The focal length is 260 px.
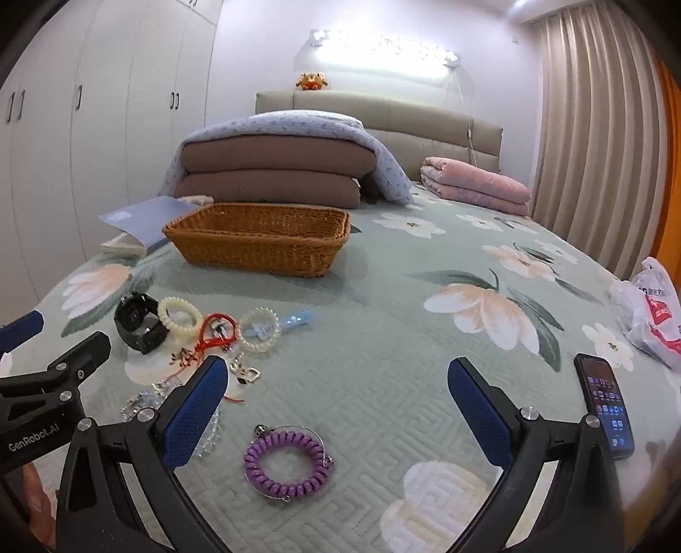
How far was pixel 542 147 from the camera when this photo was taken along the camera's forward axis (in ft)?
4.889

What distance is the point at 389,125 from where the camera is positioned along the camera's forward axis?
1.546 meters

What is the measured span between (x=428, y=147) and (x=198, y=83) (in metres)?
1.832

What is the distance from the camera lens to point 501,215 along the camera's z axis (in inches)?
43.31

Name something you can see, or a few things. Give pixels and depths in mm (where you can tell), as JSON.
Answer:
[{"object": "purple coil bracelet", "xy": [283, 463]}, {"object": "cream coil bracelet", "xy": [181, 315]}, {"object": "phone", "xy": [606, 408]}, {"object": "red cord", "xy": [216, 334]}, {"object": "plastic bag", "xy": [651, 314]}, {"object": "wicker basket", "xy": [259, 238], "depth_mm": 312}]

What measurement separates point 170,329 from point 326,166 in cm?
66.5

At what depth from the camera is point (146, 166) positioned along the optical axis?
113.2 centimetres

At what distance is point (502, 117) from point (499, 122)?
69mm

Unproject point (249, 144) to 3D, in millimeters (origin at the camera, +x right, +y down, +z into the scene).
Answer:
(-270, -415, 672)

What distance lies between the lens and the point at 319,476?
130mm

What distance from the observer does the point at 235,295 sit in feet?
1.016

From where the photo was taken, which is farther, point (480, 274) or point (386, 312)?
point (480, 274)

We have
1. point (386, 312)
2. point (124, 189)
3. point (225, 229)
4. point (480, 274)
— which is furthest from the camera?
point (124, 189)

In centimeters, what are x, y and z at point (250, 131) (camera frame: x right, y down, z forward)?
(-26.8, -45.9, 66.2)

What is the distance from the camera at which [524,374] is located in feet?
0.713

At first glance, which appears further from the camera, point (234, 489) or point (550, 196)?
point (550, 196)

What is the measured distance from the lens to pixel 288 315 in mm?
283

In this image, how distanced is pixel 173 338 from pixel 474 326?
344 mm
